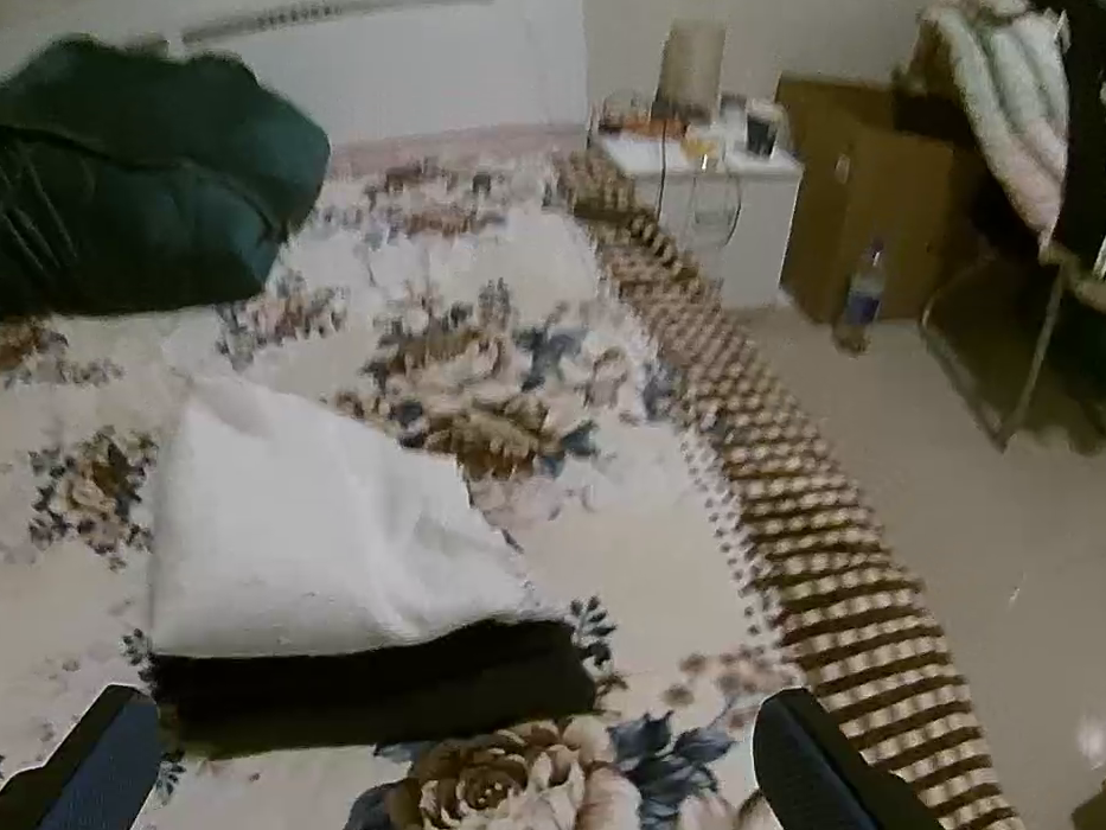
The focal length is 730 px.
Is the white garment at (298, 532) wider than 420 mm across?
No

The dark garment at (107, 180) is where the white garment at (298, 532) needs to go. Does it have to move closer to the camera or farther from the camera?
Farther

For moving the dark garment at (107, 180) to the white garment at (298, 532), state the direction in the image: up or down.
Down

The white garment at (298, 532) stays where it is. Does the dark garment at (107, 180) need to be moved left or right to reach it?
Right

